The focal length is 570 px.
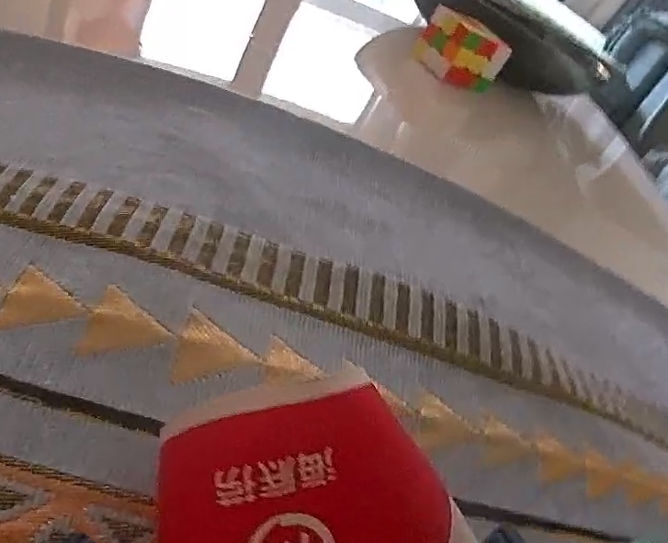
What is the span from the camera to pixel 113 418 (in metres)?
0.13

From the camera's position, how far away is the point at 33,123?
0.20 metres

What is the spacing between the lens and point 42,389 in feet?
0.43

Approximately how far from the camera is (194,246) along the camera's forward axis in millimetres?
191

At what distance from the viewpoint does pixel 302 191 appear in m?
0.24

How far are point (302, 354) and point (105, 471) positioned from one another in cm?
7.5

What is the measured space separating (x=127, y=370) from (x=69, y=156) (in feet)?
0.33

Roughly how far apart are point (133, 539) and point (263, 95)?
24.6cm

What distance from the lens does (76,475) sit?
0.389 feet

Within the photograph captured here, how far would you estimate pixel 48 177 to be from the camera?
186 millimetres

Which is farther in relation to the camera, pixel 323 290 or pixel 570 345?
pixel 570 345

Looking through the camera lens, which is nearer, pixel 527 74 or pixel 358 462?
pixel 358 462

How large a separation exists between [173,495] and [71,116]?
183mm

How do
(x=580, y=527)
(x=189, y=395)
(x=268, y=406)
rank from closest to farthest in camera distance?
(x=268, y=406) → (x=189, y=395) → (x=580, y=527)

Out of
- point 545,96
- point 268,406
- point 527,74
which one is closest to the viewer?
point 268,406

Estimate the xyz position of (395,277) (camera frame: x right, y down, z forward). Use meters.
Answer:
(0.025, 0.002, 0.228)

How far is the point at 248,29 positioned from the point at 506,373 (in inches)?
11.46

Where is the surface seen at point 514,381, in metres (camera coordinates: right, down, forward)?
(0.073, 0.042, 0.216)

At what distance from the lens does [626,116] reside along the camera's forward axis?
121.0cm

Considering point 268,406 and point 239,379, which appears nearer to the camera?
point 268,406

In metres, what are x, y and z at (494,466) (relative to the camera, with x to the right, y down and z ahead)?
(0.056, 0.064, 0.180)

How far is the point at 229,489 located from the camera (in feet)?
0.31

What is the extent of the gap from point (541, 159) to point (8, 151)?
0.39 metres
